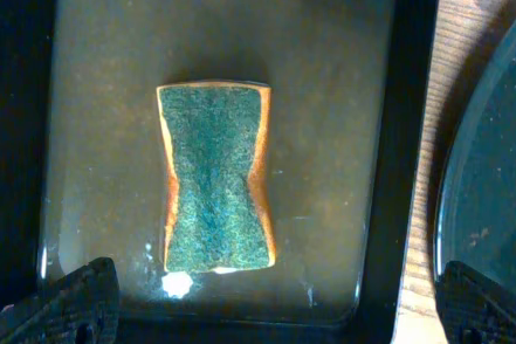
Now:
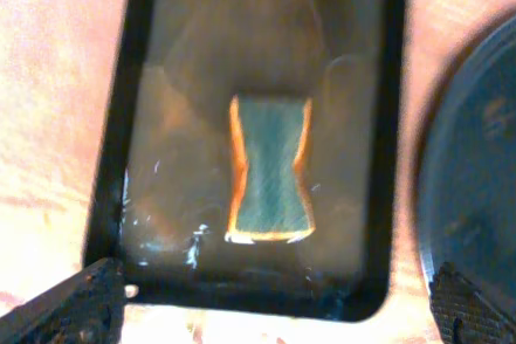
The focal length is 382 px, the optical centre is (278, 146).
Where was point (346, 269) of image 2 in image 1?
[339, 291]
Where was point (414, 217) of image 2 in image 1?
[429, 224]
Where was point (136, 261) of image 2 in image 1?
hidden
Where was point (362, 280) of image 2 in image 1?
[358, 304]
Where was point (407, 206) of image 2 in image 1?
[421, 211]
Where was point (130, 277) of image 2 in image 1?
hidden
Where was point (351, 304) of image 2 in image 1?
[344, 337]
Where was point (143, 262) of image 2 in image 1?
hidden
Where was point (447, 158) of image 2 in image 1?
[479, 149]
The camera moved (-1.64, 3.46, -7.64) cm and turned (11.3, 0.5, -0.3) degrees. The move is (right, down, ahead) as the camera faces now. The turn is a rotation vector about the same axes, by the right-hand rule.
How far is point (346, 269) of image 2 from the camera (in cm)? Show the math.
Same point in image 1: (339, 291)
Lens distortion: small
Corrected for the turn = (339, 291) rotated by (-11.3, -0.5, 0.3) degrees = (341, 386)
Parallax in y = 386 − 269 = 117 px
Pixels from centre = 386 − 146 = 240 px
Depth = (focal length × move down − pixels from centre × move ahead) ÷ parallax = (382 × 3.46 − 240 × (-7.64)) ÷ 117 = (1321.72 − (-1833.6)) ÷ 117 = 3155.32 ÷ 117 = 27.0 cm
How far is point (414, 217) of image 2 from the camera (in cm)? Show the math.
Same point in image 1: (429, 224)
Lens distortion: small
Corrected for the turn = (429, 224) rotated by (-11.3, -0.5, 0.3) degrees = (434, 307)
Parallax in y = 307 − 217 = 90 px
Pixels from centre = 307 − 146 = 161 px
Depth = (focal length × move down − pixels from centre × move ahead) ÷ parallax = (382 × 3.46 − 161 × (-7.64)) ÷ 90 = (1321.72 − (-1230.04)) ÷ 90 = 2551.76 ÷ 90 = 28.4 cm
